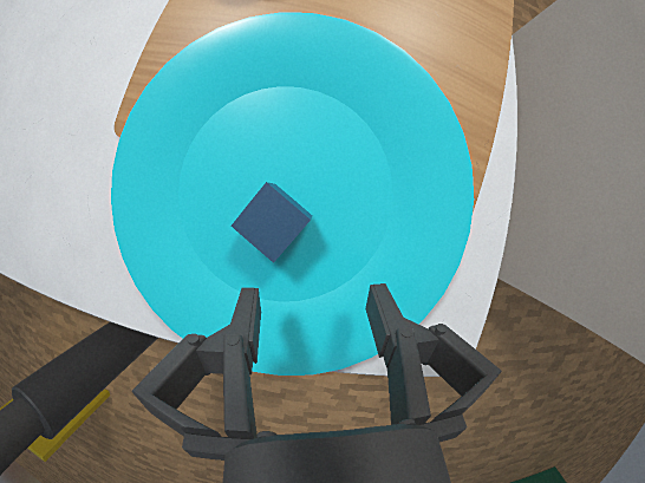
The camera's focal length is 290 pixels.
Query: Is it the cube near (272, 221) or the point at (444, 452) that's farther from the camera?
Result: point at (444, 452)
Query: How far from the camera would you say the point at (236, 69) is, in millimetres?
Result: 141
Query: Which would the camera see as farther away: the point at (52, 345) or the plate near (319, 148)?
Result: point at (52, 345)
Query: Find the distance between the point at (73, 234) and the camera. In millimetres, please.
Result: 169
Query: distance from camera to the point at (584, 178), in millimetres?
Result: 348
